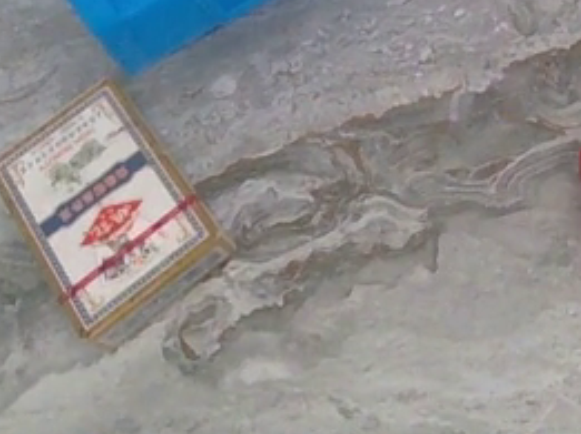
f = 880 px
1. Once the photo is flipped top to bottom, which side of the frame holds the small printed card near <121, 232>, right or left? Return JSON.
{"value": "left"}
2. With the gripper at the image centre, which of its sides is less likely to bump the small printed card near <121, 232>, right or left? Return JSON.
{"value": "right"}
